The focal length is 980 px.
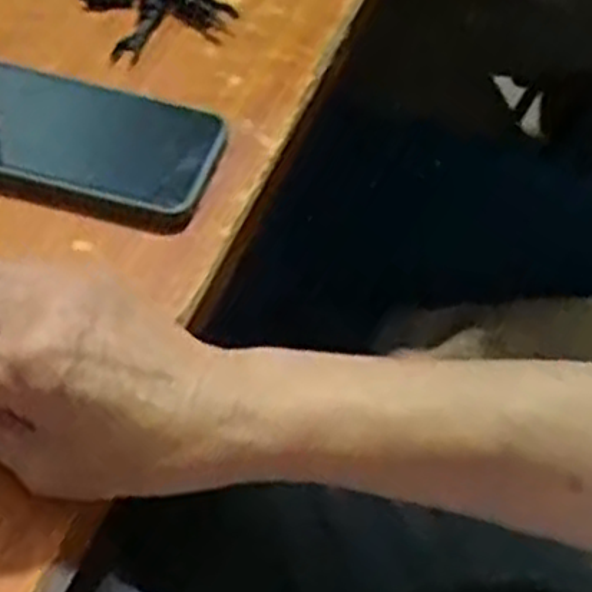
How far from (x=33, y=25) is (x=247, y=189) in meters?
0.18

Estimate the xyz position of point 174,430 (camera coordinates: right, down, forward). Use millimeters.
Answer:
(-44, 48, 347)

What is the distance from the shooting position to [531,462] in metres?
0.36

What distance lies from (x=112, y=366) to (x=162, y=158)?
16.3cm

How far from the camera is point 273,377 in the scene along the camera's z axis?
37.4cm

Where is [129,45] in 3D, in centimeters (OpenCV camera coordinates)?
(-9.4, -14.2, 55.5)

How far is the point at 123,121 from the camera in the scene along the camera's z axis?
49.3 centimetres

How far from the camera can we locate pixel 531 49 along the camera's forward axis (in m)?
0.99

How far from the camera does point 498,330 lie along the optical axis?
1.09m

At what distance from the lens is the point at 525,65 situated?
39.91 inches

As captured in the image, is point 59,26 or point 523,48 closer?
point 59,26

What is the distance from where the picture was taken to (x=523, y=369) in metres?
0.38

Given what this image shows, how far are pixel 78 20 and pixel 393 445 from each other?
340 mm

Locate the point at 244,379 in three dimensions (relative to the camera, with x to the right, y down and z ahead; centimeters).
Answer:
(-2.0, 3.1, 37.0)

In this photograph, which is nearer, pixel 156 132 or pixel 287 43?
pixel 156 132

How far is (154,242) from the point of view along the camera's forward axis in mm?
465

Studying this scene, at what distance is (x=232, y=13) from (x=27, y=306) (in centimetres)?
28.0

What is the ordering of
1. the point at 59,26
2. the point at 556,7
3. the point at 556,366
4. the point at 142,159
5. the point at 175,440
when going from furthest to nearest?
the point at 556,7
the point at 59,26
the point at 142,159
the point at 556,366
the point at 175,440

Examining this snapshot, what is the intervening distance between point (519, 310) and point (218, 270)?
661 mm

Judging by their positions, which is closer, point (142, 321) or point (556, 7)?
point (142, 321)

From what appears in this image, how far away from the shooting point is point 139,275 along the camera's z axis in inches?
17.80

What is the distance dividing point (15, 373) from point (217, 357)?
0.08 m

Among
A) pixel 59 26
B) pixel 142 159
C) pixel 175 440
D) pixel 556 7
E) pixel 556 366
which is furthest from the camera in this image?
pixel 556 7
